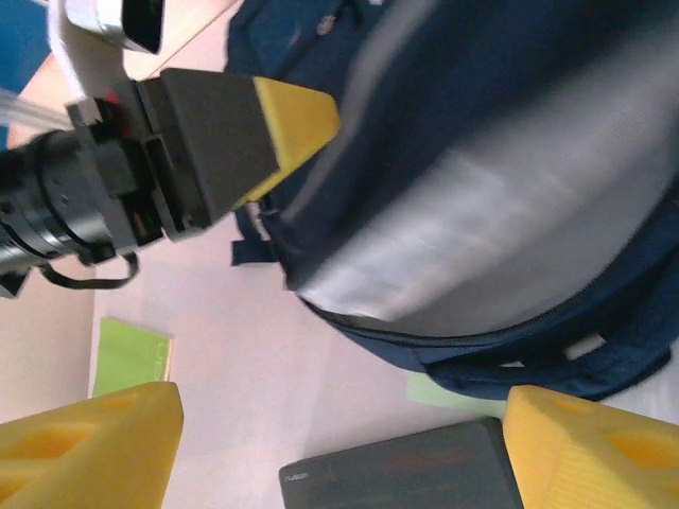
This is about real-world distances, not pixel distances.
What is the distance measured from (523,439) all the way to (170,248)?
556 millimetres

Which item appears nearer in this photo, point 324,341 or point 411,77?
point 411,77

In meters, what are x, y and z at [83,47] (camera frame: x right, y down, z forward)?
(-0.108, -0.088, 0.175)

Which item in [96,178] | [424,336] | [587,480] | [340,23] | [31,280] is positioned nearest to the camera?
[587,480]

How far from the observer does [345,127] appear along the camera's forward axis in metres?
0.274

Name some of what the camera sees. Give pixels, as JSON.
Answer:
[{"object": "grey panel", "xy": [498, 223]}]

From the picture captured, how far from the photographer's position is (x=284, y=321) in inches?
16.09

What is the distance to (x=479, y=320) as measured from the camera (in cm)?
22.8

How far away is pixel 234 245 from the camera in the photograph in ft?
1.533

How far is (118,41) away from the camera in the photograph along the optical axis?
18.2 cm

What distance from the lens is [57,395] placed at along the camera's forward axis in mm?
702

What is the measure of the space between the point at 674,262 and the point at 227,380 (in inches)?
15.88

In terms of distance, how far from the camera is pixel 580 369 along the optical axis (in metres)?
0.204

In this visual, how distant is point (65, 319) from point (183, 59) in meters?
0.491

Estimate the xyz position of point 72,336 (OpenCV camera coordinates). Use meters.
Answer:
(-0.471, 0.146, 0.734)

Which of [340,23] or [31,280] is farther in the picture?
[31,280]

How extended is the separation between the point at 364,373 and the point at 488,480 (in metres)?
0.120

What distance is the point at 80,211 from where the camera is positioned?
181mm
